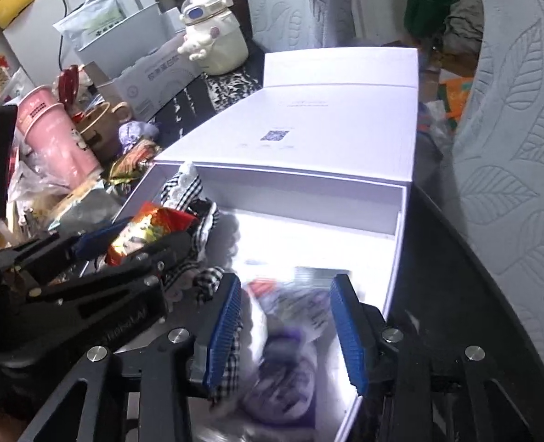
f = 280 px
distance from camera to the spot at 132,319? Give it in cm.
10.1 centimeters
Does the camera see the spot at 505,139 at a greater distance than the spot at 463,332? True or false?
True
How far do you reckon the spot at 505,139 is from the spot at 440,121? Give it in cm.
87.9 centimeters
If I drew a straight line from the spot at 463,332 to the spot at 243,353, how long would it be? Give it in cm.
13.6 centimeters
Check the photo: how much farther is the spot at 371,56 than the spot at 439,324? Give it in cm.
14.6 centimeters
Which object has the greater depth, the spot at 243,353 or the spot at 440,121?
The spot at 440,121
Measure the straight-line distance from the spot at 132,319 to the spot at 439,324. Give it in cm.
17.3 centimeters
